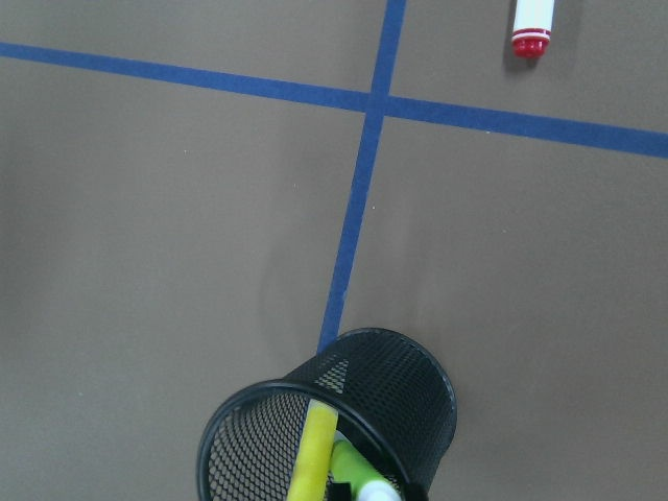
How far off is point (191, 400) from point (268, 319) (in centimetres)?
8.3

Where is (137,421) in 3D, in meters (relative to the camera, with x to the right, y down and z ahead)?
(-0.137, 0.120, 0.333)

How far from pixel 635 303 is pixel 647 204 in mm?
43

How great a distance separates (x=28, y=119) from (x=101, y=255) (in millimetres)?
118

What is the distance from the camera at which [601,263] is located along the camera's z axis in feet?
0.70

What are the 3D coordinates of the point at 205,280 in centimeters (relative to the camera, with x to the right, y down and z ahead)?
(-8.0, 2.0, 30.0)

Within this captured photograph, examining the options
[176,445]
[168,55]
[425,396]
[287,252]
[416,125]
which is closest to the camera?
[425,396]

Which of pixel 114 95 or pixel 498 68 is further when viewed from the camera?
pixel 114 95

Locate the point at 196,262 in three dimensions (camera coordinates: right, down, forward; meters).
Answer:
(-0.086, 0.009, 0.301)

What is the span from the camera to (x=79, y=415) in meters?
0.36

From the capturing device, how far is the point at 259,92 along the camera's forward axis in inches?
10.79

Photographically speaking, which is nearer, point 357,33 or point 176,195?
point 357,33

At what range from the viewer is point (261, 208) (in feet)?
0.92

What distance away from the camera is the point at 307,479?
0.577 feet

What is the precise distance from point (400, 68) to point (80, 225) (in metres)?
0.24

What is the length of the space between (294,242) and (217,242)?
0.05 m

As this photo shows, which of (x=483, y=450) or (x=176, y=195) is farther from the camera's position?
(x=176, y=195)

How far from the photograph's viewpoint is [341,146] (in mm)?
258

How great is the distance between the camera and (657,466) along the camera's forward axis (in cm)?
21.3

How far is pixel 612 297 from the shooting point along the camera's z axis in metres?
0.21

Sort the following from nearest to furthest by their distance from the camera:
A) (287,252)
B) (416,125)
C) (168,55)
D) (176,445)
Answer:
(416,125) → (287,252) → (168,55) → (176,445)

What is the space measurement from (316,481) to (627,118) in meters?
0.20

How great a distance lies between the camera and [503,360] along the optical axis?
0.769ft
